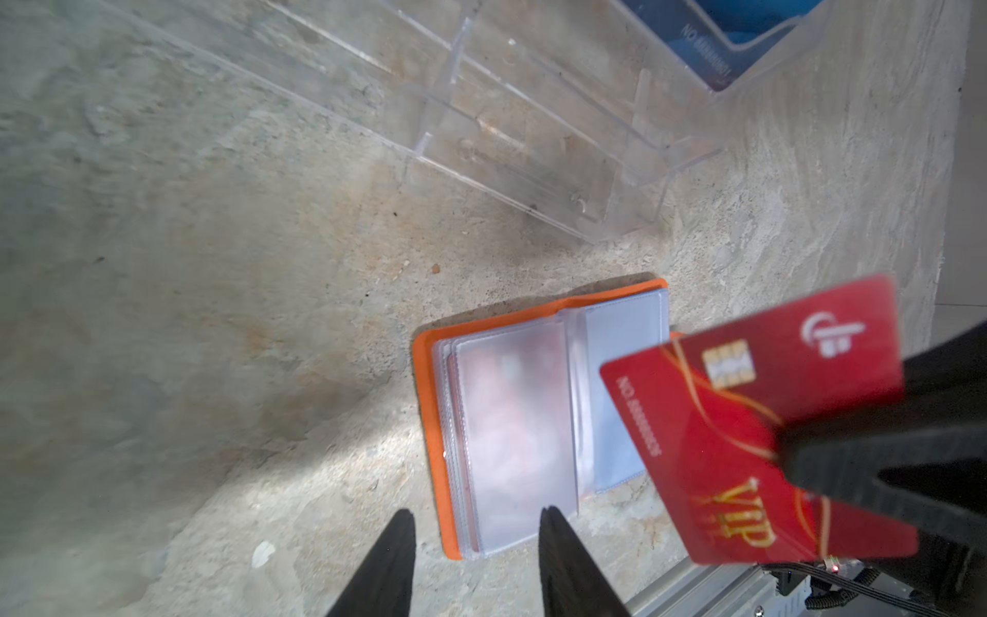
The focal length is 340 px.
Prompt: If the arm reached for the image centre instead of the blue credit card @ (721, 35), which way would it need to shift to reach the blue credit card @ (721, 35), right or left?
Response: right

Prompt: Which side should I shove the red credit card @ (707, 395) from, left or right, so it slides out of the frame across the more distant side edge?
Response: right

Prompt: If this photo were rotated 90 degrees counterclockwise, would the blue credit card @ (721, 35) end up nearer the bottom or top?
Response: top

